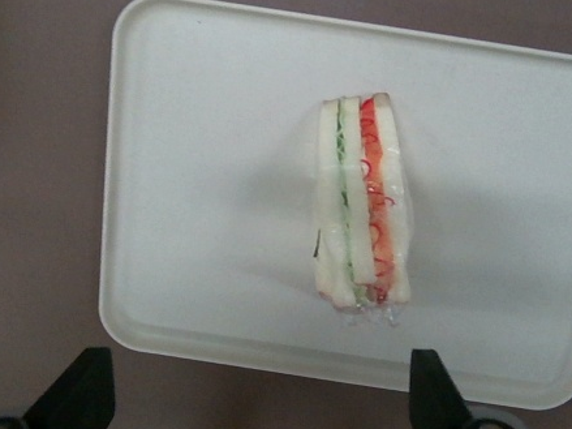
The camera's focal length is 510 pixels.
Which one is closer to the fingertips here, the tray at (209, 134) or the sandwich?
the sandwich
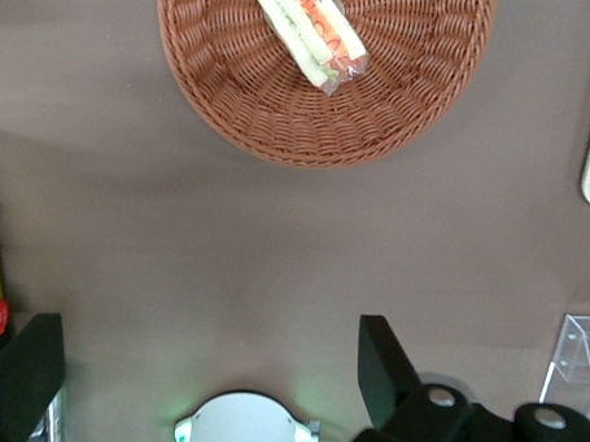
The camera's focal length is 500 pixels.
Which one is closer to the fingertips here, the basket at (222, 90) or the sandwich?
the sandwich
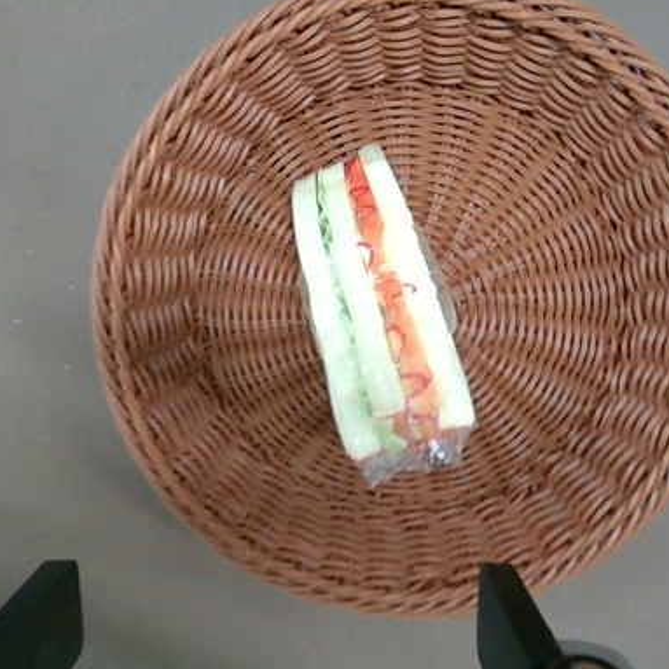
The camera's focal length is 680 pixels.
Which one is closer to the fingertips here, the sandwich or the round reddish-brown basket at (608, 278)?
the sandwich
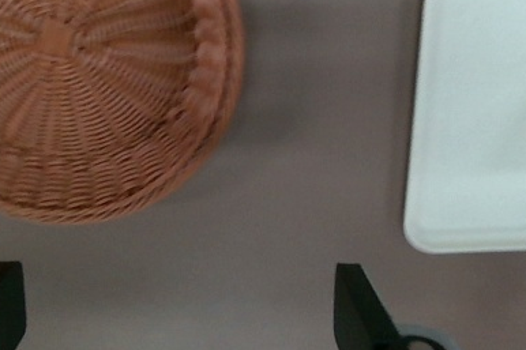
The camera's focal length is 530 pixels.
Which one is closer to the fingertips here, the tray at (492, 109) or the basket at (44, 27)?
the basket
